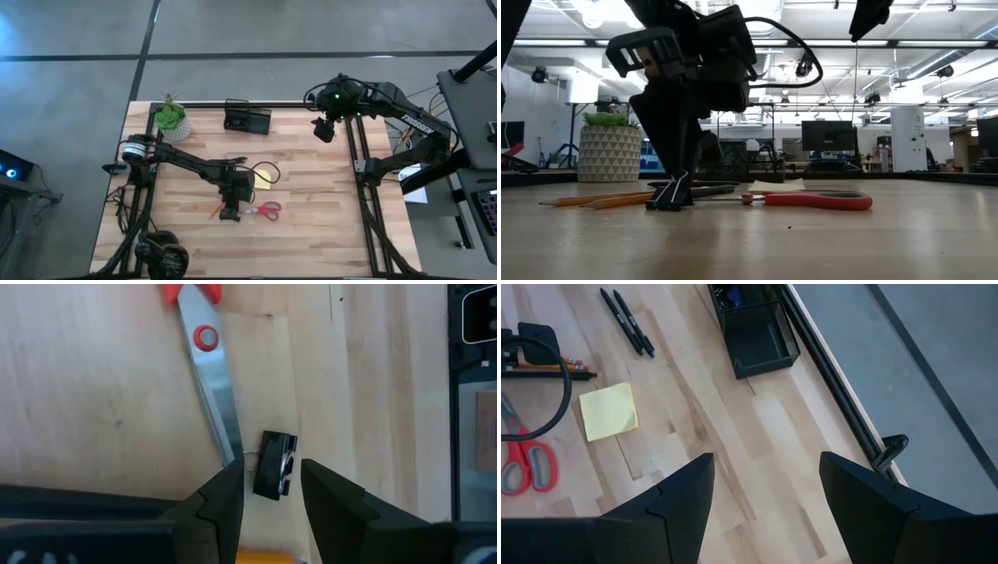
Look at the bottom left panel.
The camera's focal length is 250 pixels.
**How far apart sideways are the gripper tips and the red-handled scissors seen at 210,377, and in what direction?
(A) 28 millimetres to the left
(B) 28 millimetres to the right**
A

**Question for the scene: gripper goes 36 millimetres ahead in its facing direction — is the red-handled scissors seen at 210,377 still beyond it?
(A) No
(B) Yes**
A

